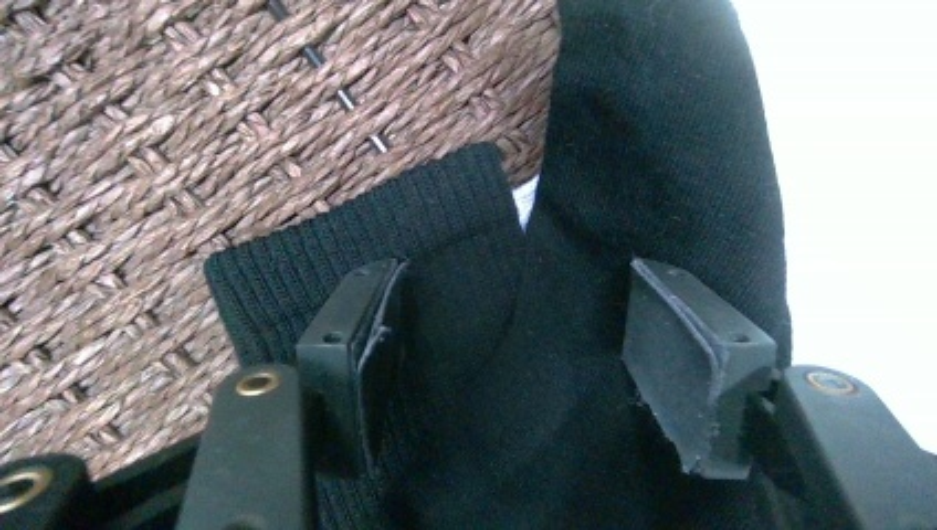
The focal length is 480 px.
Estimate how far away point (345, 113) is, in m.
0.114
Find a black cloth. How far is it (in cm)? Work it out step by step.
Position in the image: (524, 449)
Endpoints: (208, 263), (783, 263)
Size in pixels = 783 - 208 = 575 px
Real size ≈ 12.4 cm
Distance from the camera = focal length * real size / size in pixels = 480 * 12.4 / 575 = 10.4 cm
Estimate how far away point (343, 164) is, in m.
0.116
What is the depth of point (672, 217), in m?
0.094
